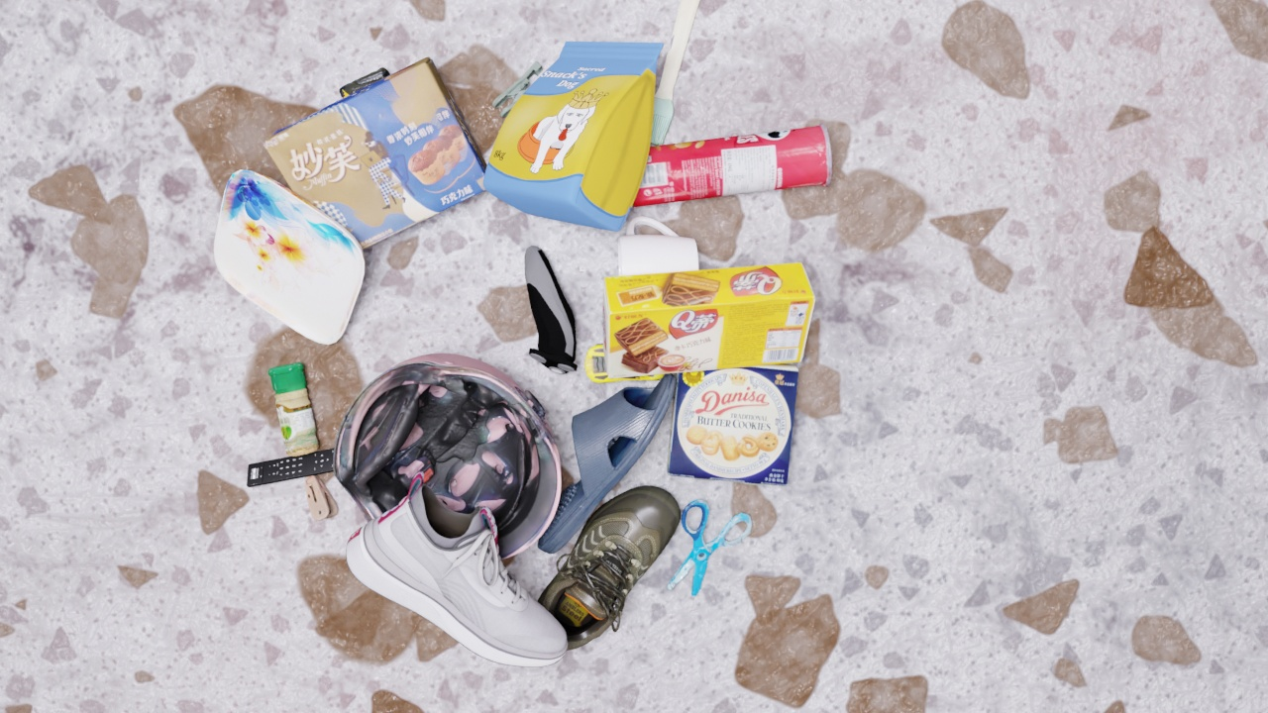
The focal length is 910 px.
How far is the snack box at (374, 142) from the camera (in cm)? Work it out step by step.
Edges: (291, 190), (458, 106)
Real size ≈ 21.4 cm
Size in pixels = √((458 - 291)² + (190 - 106)²) = 187 px
Distance = focal length · real size / size in pixels = 910 · 21.4 / 187 = 104.1 cm
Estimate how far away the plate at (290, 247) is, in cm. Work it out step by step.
Edges: (219, 212), (356, 303)
Real size ≈ 19.2 cm
Size in pixels = √((356 - 219)² + (303 - 212)²) = 164 px
Distance = focal length · real size / size in pixels = 910 · 19.2 / 164 = 106.5 cm
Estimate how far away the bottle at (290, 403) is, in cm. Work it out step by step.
Edges: (285, 364), (303, 454)
Real size ≈ 11.2 cm
Size in pixels = √((303 - 285)² + (454 - 364)²) = 92 px
Distance = focal length · real size / size in pixels = 910 · 11.2 / 92 = 110.8 cm
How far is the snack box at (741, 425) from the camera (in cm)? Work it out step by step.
Edges: (673, 425), (793, 425)
Real size ≈ 14.3 cm
Size in pixels = 793 - 673 = 120 px
Distance = focal length · real size / size in pixels = 910 · 14.3 / 120 = 108.4 cm
